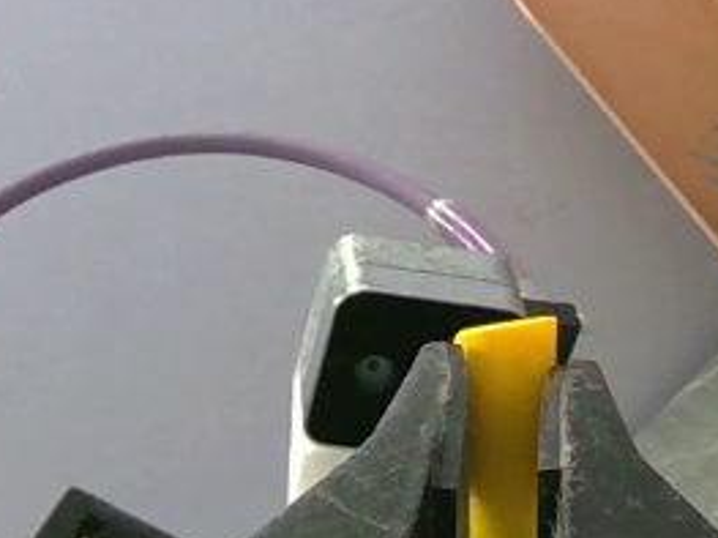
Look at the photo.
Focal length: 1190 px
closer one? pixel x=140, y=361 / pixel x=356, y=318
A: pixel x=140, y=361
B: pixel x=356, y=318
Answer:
B
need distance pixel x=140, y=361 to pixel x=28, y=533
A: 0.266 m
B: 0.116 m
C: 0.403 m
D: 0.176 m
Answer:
B
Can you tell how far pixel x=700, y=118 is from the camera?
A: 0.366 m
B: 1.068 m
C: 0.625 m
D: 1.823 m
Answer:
C
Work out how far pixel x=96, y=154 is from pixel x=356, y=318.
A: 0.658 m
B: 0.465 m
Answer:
B
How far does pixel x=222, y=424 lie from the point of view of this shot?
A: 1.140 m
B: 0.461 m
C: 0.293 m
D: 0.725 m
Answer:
D
